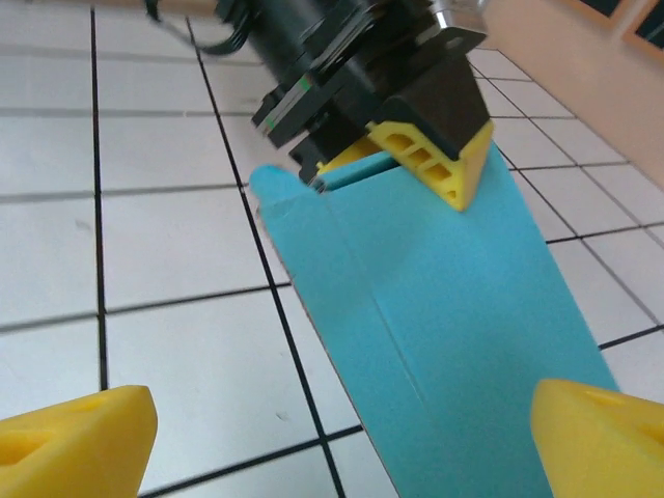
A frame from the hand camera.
**What is the depth value of the point at (146, 91)?**
Estimated at 377 mm.

**What's the distance to the point at (178, 362) from the camera position?**
222 mm, roughly.

**If you measured from the camera, would the point at (337, 394) or the point at (260, 22) be closer?**
The closer one is the point at (260, 22).

**Distance, the point at (178, 362) to the point at (260, 22)?**
About 174 mm.

**Depth of the point at (580, 427) from the viewer?**
About 76 mm from the camera.

